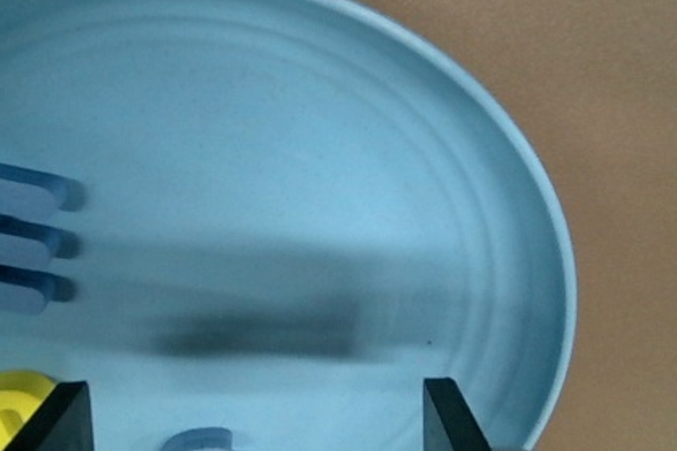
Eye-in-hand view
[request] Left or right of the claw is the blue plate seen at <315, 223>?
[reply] right
